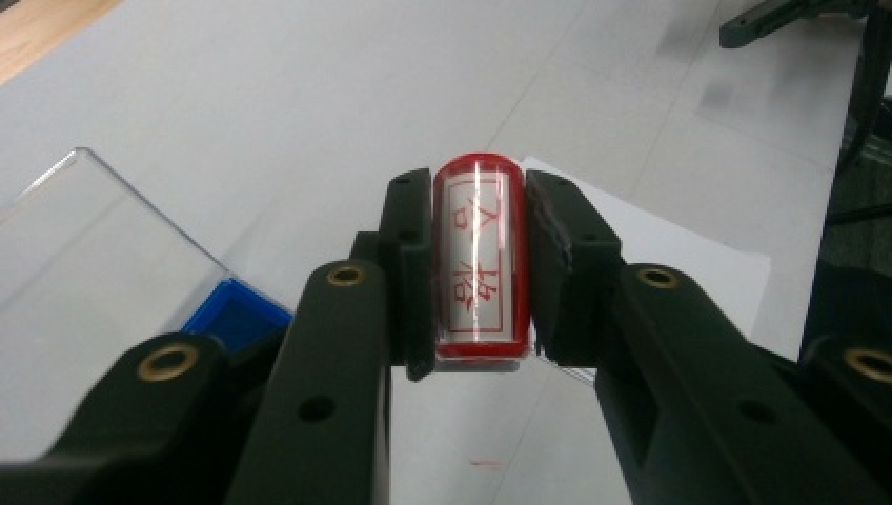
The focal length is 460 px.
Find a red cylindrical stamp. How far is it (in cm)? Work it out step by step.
Position in the image: (480, 280)
Edges: (476, 154), (484, 360)
Span in pixels = sqrt((484 - 476)^2 + (360 - 154)^2) = 206 px
Real span: about 4.7 cm
Distance = focal length * real span / span in pixels = 460 * 4.7 / 206 = 10.5 cm
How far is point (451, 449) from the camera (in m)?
0.21
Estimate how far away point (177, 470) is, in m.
0.05
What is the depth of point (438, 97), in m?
0.30
